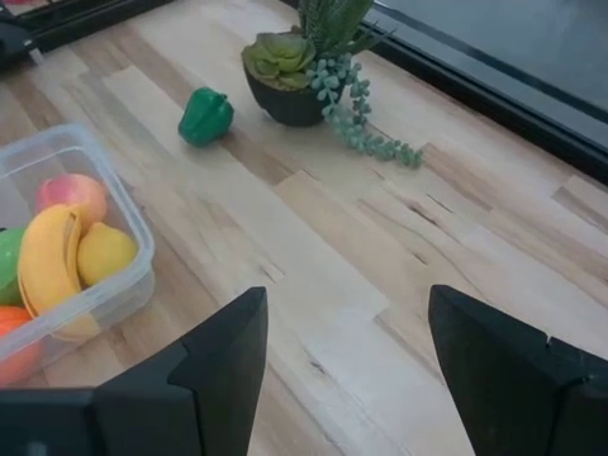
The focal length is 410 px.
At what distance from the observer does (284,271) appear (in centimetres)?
32.5

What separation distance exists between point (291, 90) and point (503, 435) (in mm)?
338

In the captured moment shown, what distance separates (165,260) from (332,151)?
18.5 centimetres

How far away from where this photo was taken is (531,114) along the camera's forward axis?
0.395 metres

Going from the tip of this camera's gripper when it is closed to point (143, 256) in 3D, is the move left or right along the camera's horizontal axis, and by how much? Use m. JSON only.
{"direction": "left", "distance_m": 0.112}

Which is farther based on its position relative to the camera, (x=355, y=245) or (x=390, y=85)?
(x=390, y=85)

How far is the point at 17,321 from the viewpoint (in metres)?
0.269

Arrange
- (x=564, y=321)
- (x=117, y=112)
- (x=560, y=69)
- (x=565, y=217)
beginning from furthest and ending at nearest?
(x=560, y=69) > (x=117, y=112) > (x=565, y=217) > (x=564, y=321)

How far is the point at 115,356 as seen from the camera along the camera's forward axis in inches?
11.42

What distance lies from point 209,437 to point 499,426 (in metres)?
0.051

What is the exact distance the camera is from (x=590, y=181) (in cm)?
36.4

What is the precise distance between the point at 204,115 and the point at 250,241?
0.432 feet

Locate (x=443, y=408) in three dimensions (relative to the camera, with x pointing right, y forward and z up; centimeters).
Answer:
(9.0, 26.0, -11.6)

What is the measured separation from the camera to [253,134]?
418mm

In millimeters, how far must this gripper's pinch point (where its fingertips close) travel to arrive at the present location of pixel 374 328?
197

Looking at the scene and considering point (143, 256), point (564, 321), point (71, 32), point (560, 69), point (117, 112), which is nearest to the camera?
point (143, 256)

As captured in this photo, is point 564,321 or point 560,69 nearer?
point 564,321

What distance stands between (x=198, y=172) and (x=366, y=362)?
231mm

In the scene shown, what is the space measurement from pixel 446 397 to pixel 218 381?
0.240 meters

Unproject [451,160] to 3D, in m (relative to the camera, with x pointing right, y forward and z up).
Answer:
(0.140, 0.386, 0.064)

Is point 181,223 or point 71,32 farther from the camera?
point 71,32

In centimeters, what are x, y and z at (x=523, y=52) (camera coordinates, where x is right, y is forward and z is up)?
(105.6, 194.9, 84.3)

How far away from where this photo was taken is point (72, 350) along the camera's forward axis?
29.4 cm

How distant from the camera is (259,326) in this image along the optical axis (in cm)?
9.0

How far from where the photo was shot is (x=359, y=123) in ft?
1.350

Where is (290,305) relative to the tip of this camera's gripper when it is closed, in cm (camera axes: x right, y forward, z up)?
(-2.2, 19.8, -3.9)

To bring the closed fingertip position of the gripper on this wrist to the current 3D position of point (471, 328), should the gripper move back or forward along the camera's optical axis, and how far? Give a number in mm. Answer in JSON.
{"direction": "back", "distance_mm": 27}
